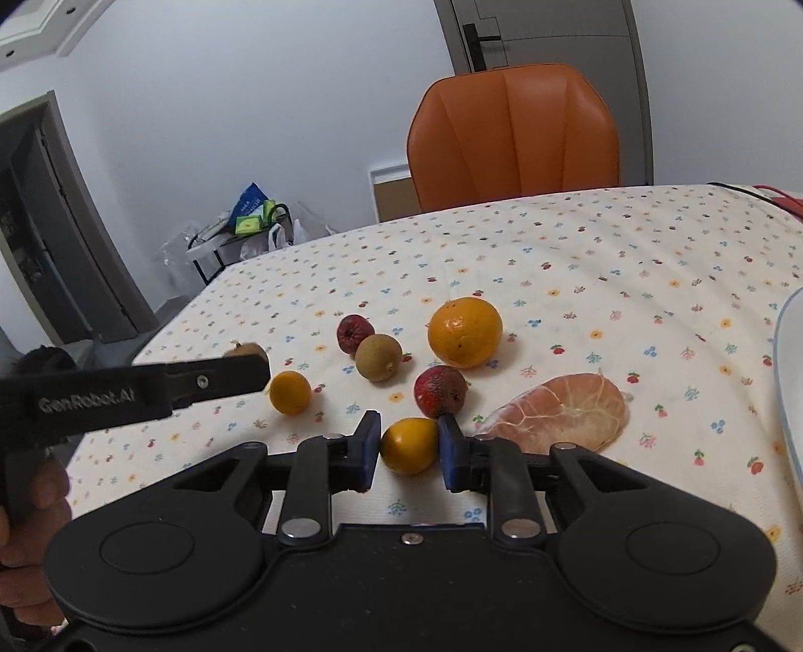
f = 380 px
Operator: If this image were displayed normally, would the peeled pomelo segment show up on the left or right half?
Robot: right
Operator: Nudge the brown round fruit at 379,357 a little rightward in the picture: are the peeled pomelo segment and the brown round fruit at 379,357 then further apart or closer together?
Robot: closer together
